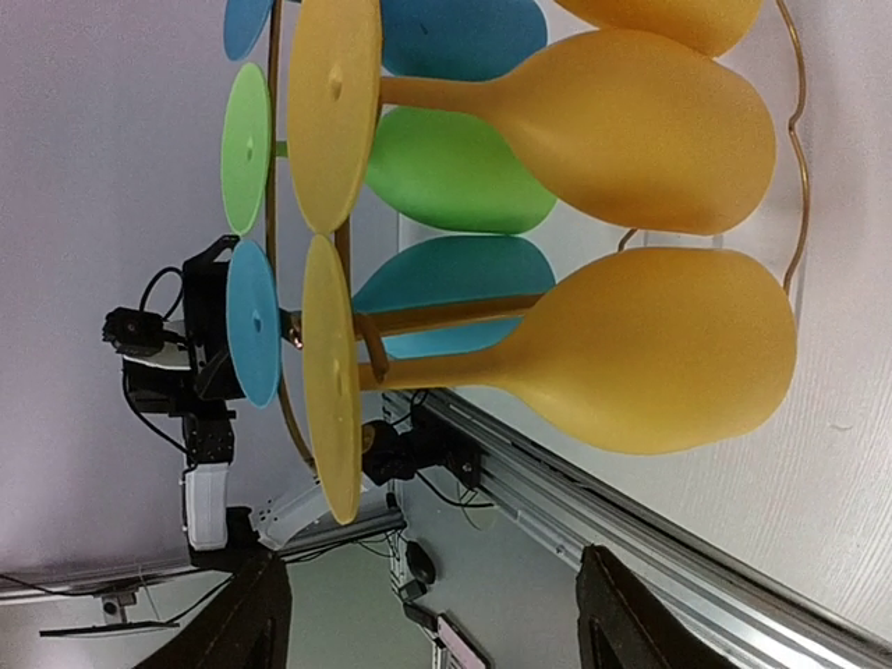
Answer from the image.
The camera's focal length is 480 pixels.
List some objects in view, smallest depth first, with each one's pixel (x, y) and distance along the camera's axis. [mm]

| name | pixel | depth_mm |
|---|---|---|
| orange plastic wine glass | [336, 56] | 98 |
| orange plastic wine glass | [629, 128] | 127 |
| orange plastic wine glass | [644, 350] | 128 |
| blue plastic wine glass | [448, 39] | 212 |
| blue plastic wine glass | [450, 269] | 246 |
| black computer mouse | [421, 566] | 857 |

